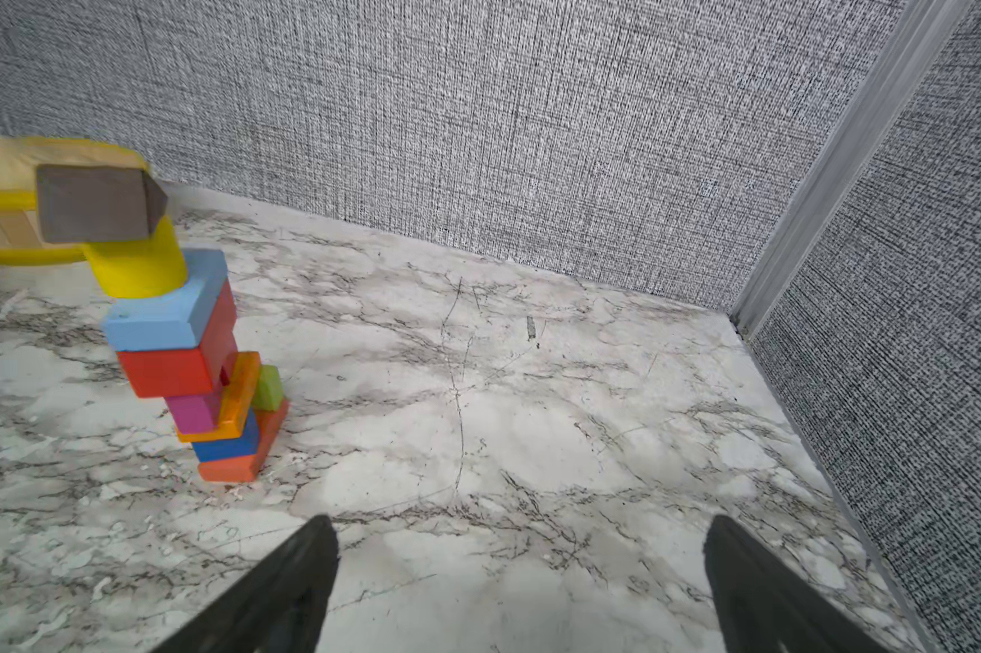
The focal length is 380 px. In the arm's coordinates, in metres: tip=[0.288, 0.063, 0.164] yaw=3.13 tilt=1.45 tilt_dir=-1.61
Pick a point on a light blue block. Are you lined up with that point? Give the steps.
Light blue block: at (163, 323)
Spot straight below the gripper: below the picture
Gap right in the picture ≈ -0.148 m
Gap up in the picture ≈ 0.082 m
Picture right, in the arm's axes = (cos(yaw), sin(yaw)) = (cos(3.13), sin(3.13)) = (-1.000, 0.012)
Picture up, in the arm's axes = (-sin(yaw), cos(yaw)) = (-0.012, -1.000)
Move = gap right * picture right + gap up * picture up = -0.148 * (-1.000, 0.012) + 0.082 * (-0.012, -1.000) = (0.147, -0.084) m
Goal = tip + move = (0.288, 0.063) + (0.147, -0.084) = (0.435, -0.021) m
Length of the move = sqrt(0.147^2 + (-0.084)^2) = 0.169 m
Lined up (within 0.02 m)? 0.169 >= 0.02, so no
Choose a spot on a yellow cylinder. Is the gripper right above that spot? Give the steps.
Yellow cylinder: at (140, 269)
Spot straight below the gripper: below the picture
Gap right in the picture ≈ -0.160 m
Gap up in the picture ≈ 0.093 m
Picture right, in the arm's axes = (cos(yaw), sin(yaw)) = (cos(3.13), sin(3.13)) = (-1.000, 0.012)
Picture up, in the arm's axes = (-sin(yaw), cos(yaw)) = (-0.012, -1.000)
Move = gap right * picture right + gap up * picture up = -0.160 * (-1.000, 0.012) + 0.093 * (-0.012, -1.000) = (0.159, -0.095) m
Goal = tip + move = (0.288, 0.063) + (0.159, -0.095) = (0.447, -0.032) m
Length of the move = sqrt(0.159^2 + (-0.095)^2) = 0.185 m
Lined up (within 0.02 m)? 0.185 >= 0.02, so no
